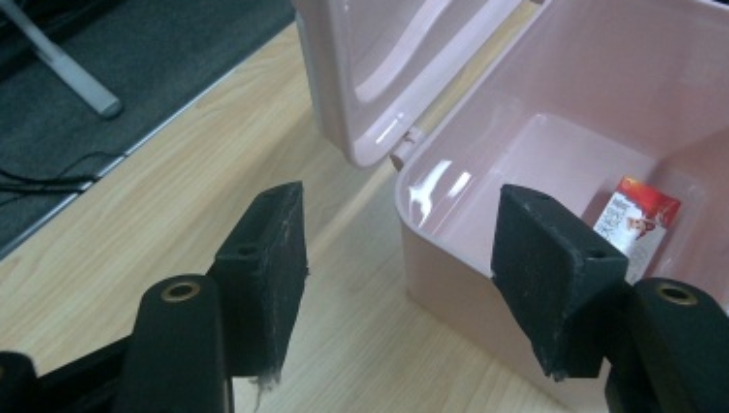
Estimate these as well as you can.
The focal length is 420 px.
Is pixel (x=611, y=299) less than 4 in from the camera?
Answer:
Yes.
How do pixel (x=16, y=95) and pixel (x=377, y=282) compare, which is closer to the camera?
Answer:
Pixel (x=377, y=282).
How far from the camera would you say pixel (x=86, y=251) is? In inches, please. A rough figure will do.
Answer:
14 in.
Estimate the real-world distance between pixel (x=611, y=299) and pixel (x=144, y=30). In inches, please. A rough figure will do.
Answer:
68 in.
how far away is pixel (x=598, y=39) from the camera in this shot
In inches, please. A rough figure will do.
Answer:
11 in.
